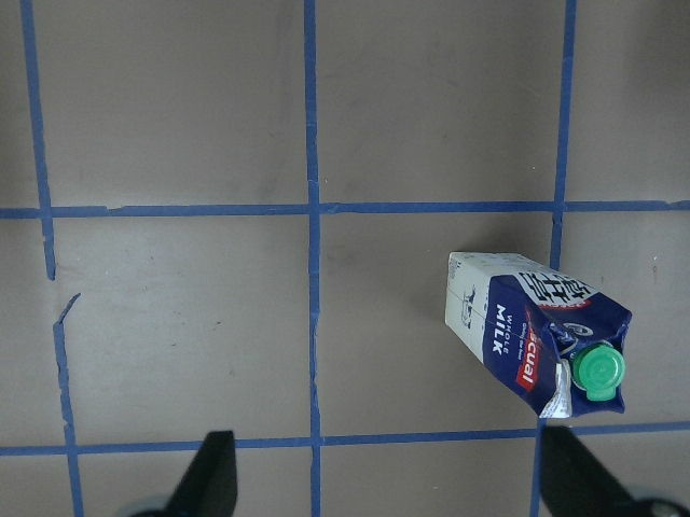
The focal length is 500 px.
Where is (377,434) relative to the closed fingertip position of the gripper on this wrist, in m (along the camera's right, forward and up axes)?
(0.017, 0.361, -0.128)

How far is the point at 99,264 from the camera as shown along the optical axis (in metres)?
0.471

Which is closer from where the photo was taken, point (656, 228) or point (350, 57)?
point (350, 57)

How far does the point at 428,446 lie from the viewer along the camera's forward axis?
0.527 m

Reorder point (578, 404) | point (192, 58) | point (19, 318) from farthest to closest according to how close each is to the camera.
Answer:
point (19, 318) > point (192, 58) > point (578, 404)

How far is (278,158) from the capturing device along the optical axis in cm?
46.4

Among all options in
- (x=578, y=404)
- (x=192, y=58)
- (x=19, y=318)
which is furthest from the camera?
(x=19, y=318)

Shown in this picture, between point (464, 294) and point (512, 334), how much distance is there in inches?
3.71

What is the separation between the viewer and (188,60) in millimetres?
444

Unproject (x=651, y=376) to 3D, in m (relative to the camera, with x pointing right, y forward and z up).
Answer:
(0.321, 0.530, -0.130)

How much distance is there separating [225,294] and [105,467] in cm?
22.3

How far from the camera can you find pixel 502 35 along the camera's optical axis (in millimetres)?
457

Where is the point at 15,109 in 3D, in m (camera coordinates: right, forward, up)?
(-0.299, 0.441, 0.130)

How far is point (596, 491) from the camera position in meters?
0.111

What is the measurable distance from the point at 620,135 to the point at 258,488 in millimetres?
511

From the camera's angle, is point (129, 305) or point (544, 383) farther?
point (129, 305)

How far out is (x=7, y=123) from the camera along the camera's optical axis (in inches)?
17.43

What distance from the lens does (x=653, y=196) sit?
495 mm

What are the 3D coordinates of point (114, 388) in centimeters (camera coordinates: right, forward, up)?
(-23.5, 49.3, -13.2)

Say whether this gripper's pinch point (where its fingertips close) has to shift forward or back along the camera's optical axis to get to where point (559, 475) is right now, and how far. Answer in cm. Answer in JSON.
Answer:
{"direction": "back", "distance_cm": 2.8}

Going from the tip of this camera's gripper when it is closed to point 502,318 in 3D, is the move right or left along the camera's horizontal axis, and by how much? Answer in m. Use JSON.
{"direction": "right", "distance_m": 0.099}

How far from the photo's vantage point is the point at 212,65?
44.6 cm

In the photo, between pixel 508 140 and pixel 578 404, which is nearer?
pixel 578 404

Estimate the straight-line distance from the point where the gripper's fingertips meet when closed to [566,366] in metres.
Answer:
0.190

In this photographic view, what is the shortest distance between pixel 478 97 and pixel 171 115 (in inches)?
11.11

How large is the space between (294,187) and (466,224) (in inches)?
6.69

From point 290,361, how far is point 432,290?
0.523ft
